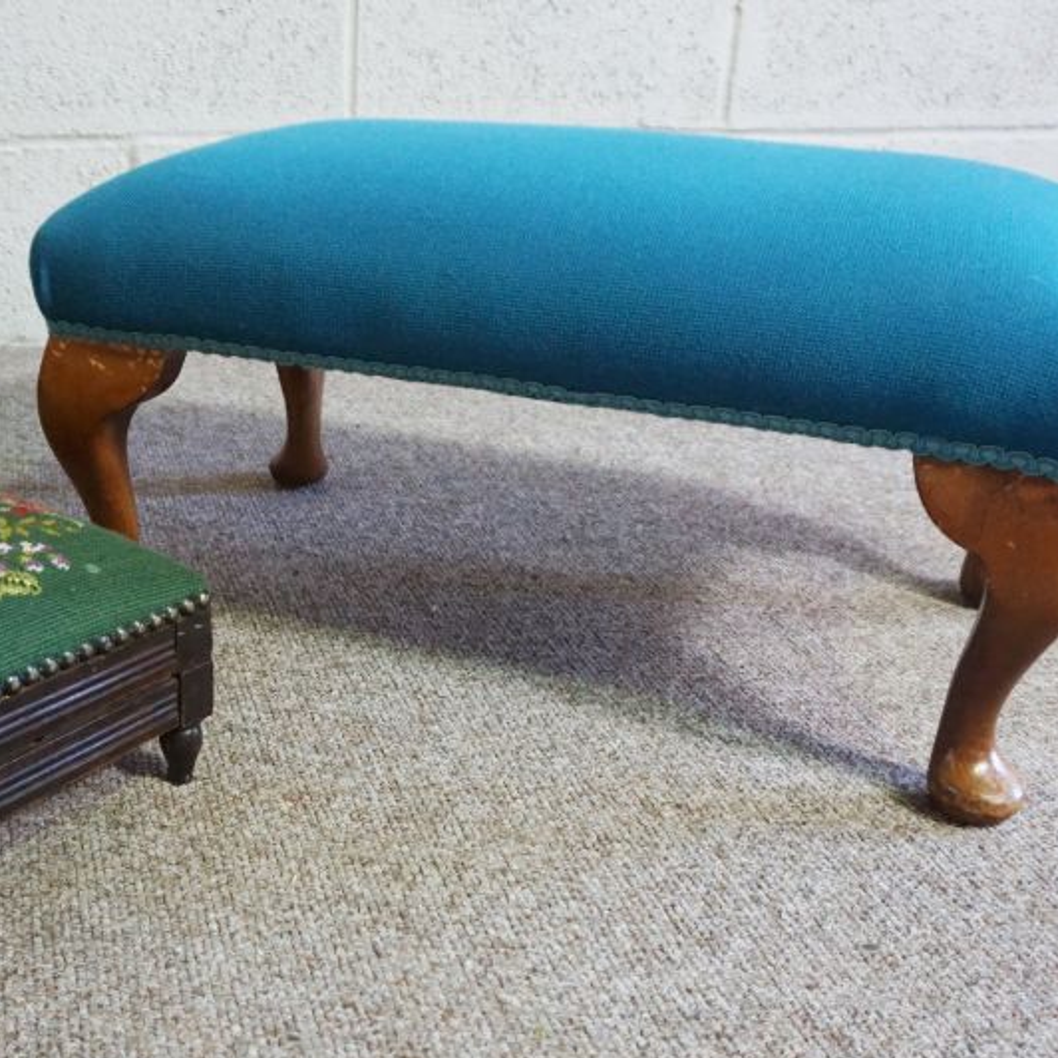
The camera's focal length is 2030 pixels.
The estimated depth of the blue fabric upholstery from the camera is 1.162 m.
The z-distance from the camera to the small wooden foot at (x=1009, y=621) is 1.147 m.
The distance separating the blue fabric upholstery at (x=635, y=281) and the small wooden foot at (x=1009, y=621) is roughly 0.285 m.
